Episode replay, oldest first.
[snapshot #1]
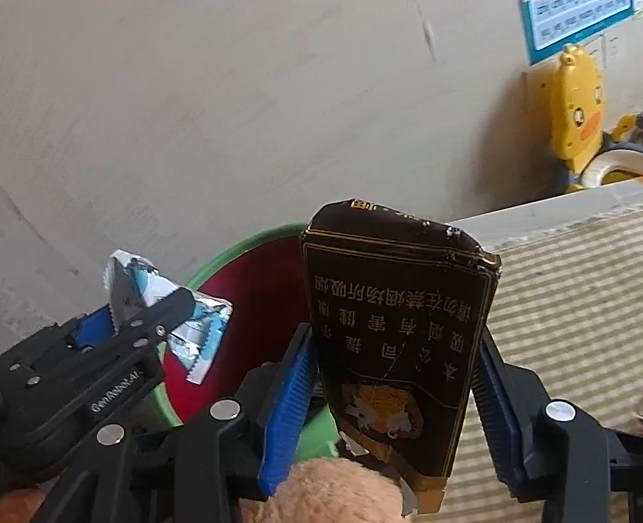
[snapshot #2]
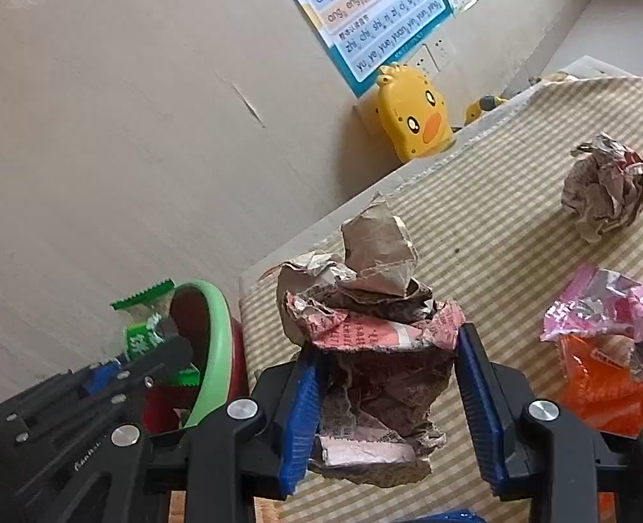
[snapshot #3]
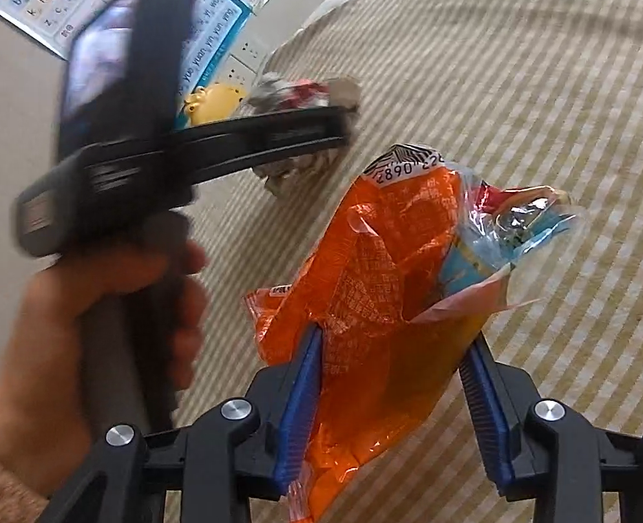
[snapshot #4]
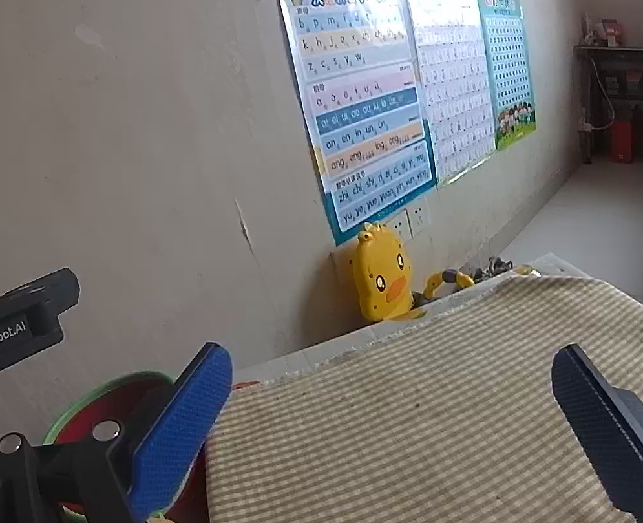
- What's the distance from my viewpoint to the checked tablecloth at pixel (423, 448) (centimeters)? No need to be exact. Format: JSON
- {"answer_cm": 33}
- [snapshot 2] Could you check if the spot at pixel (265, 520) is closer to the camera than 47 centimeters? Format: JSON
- {"answer": true}
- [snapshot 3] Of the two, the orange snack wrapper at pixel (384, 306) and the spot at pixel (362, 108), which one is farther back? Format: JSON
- {"answer": "spot at pixel (362, 108)"}
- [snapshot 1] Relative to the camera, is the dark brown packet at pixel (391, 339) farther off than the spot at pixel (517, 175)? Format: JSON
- {"answer": false}
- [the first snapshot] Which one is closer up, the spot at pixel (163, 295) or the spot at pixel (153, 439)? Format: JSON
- {"answer": "spot at pixel (153, 439)"}
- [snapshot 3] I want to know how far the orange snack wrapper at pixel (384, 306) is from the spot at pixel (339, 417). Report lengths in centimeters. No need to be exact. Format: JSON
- {"answer_cm": 4}
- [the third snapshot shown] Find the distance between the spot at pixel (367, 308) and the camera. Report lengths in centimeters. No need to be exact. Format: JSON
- {"answer_cm": 11}
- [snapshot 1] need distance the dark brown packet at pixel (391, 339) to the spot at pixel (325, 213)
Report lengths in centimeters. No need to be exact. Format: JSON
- {"answer_cm": 4}
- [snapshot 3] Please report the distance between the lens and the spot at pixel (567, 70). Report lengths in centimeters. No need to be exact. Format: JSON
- {"answer_cm": 16}
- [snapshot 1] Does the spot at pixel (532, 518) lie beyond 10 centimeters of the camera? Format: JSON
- {"answer": true}
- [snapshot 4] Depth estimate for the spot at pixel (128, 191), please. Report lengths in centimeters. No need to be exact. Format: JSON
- {"answer_cm": 57}
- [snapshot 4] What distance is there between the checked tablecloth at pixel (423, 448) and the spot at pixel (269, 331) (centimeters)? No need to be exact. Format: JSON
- {"answer_cm": 52}
